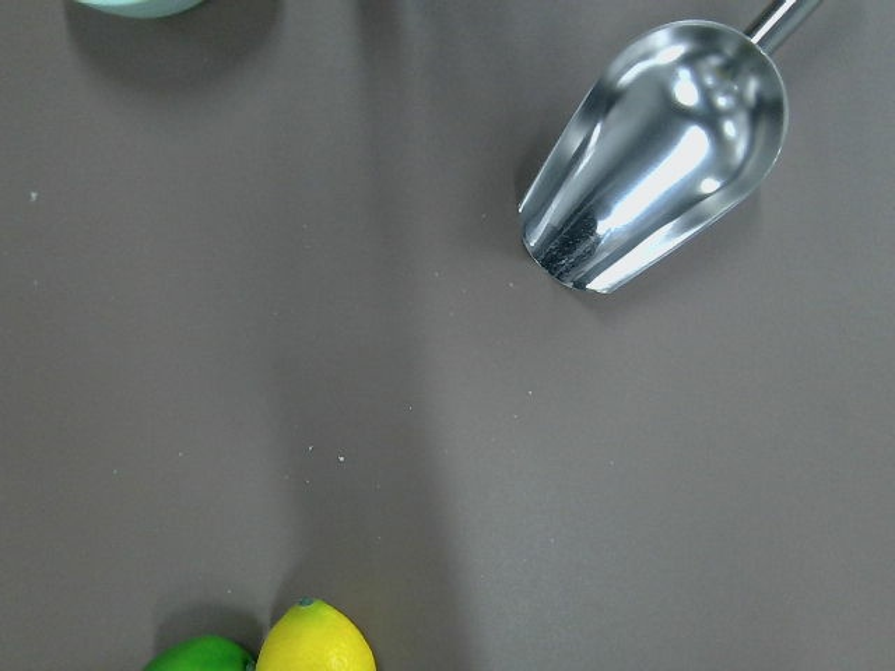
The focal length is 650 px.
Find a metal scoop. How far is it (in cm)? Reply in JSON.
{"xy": [678, 129], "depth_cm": 34.4}
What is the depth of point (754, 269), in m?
0.36
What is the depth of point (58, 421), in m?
0.40
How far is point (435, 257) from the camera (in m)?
0.38
